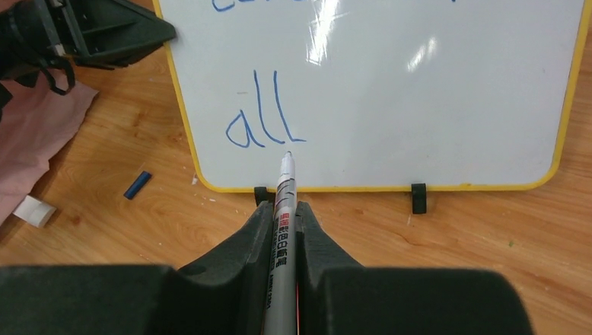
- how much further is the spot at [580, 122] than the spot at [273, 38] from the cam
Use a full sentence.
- Behind the spot at [273, 38], at a greater camera distance, sits the spot at [580, 122], by 4.7 cm.
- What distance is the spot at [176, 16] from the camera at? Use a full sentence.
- Looking through the camera, the spot at [176, 16] is about 29.9 cm away.
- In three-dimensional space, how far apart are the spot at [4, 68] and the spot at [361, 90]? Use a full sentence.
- The vector from the spot at [4, 68] to the spot at [361, 90] has a length of 34.8 cm.
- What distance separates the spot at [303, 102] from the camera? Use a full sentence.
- In camera coordinates, the spot at [303, 102] has a depth of 30.3 cm.
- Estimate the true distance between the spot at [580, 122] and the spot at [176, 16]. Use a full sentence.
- The distance of the spot at [580, 122] from the spot at [176, 16] is about 41.7 cm.
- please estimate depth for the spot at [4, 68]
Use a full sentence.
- The spot at [4, 68] lies at roughly 32.3 cm from the camera.
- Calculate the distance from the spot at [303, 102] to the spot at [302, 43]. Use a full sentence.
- The segment joining the spot at [303, 102] and the spot at [302, 43] has a length of 5.2 cm.
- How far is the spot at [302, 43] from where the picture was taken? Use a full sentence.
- In this image, the depth of the spot at [302, 43] is roughly 28.2 cm.
